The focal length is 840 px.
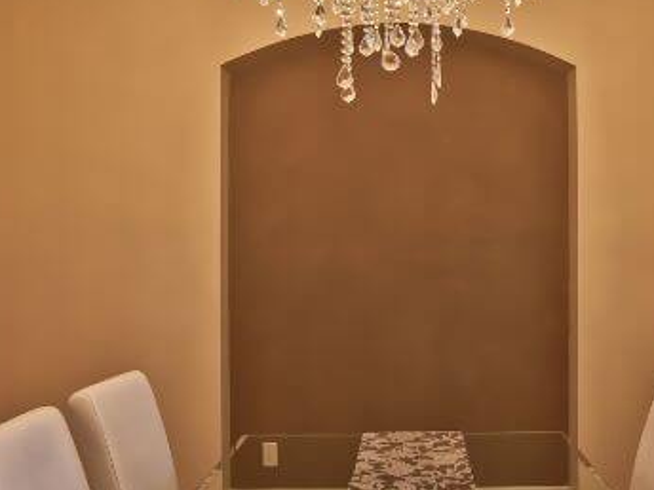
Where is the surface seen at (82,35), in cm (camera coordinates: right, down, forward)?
(-101, -88, 365)

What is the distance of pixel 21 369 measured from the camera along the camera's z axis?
3.68m

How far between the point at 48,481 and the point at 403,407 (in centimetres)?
236

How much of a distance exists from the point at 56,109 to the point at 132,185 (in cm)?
45

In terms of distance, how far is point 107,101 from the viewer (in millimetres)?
3640

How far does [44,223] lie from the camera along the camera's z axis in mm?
3678

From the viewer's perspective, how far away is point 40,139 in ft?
12.0

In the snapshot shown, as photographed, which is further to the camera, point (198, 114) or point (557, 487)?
point (198, 114)

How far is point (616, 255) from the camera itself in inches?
136

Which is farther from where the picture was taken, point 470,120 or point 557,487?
point 470,120

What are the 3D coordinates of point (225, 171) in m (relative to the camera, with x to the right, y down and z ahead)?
(-0.43, -0.32, 3.69)

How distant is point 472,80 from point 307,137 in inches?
32.2

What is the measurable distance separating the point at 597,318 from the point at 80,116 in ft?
7.65

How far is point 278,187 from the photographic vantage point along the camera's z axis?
13.1 feet

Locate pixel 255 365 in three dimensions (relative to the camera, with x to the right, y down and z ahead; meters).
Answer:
(-0.32, 0.57, 4.01)

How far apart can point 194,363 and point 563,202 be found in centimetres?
182

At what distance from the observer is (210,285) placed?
11.8 feet

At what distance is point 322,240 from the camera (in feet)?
13.1

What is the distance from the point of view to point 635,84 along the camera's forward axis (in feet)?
11.3

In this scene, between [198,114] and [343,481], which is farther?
[198,114]

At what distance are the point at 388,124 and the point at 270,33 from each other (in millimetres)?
705
